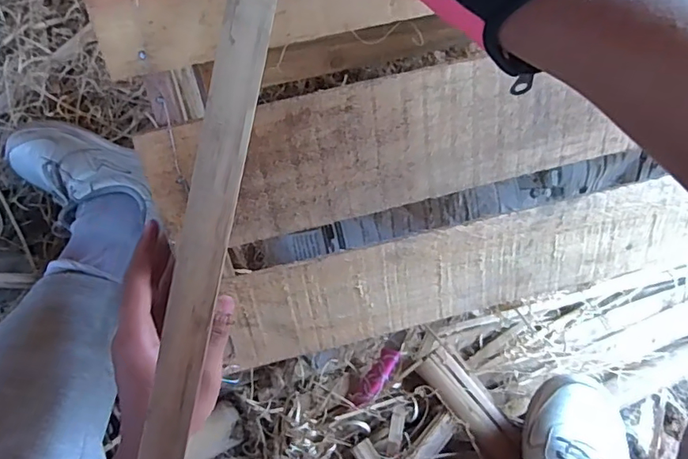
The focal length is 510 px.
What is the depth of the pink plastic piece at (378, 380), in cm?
63.1
